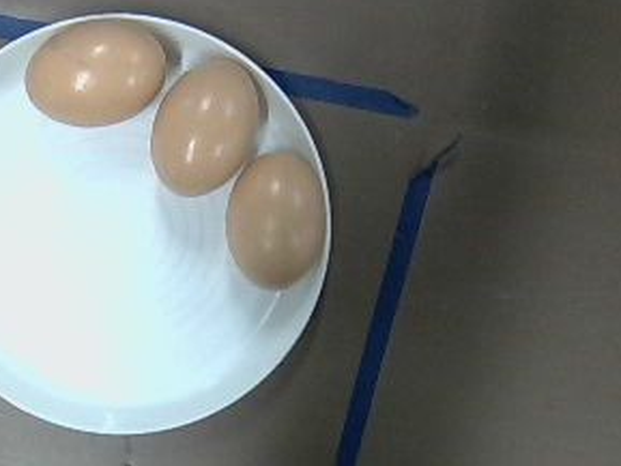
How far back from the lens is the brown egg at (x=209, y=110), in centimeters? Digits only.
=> 39.5
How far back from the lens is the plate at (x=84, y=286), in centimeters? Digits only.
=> 45.0
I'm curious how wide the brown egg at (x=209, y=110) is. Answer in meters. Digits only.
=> 0.054
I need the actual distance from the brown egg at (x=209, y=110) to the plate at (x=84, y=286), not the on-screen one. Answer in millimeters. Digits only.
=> 101
